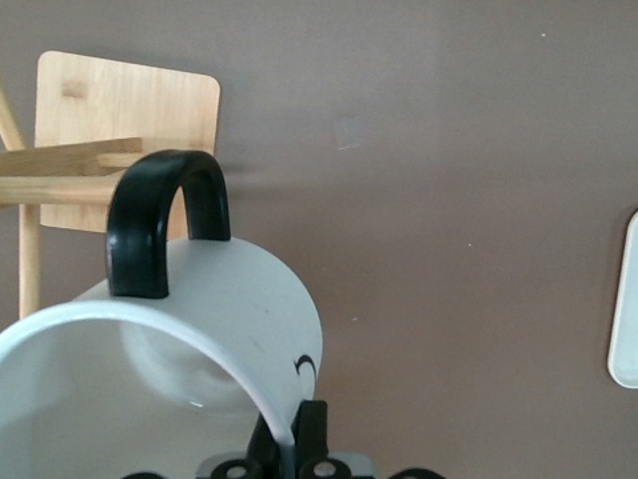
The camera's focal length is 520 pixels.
Question: Please tell me the depth of the point at <454, 422> as seen from the camera.
Answer: 587 mm

Question: Please give distance of the point at <192, 43> from the rack peg at <31, 190>.
Answer: 334 mm

Question: So how far away from us is the point at <252, 367> in this picture?
Answer: 130 mm

Question: What depth does the camera see the rack peg at <31, 190> at?
Answer: 184 mm

Question: Which has the larger distance to the camera, the point at <426, 259> or the cup at <250, 296>?
Answer: The point at <426, 259>

Question: Could you estimate how far the point at <515, 358> is from the camera?
Answer: 576 mm

